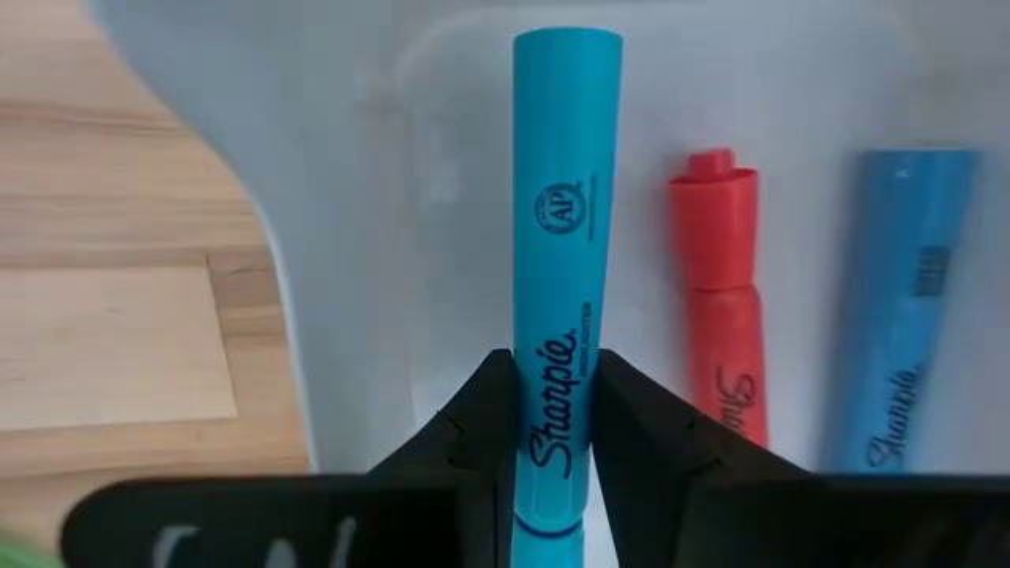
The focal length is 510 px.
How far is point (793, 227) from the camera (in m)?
0.119
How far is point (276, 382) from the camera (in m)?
0.132
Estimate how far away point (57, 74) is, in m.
0.109
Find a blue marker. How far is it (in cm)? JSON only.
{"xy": [917, 180], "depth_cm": 10.5}
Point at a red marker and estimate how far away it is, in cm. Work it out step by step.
Location: (714, 191)
Opposite edges: (685, 299), (759, 296)
Span in pixels = √((759 − 685)² + (299 − 296)²) = 74 px
Physical span ≈ 1.6 cm
Depth = focal length × physical span ÷ span in pixels = 510 × 1.6 ÷ 74 = 11.0 cm
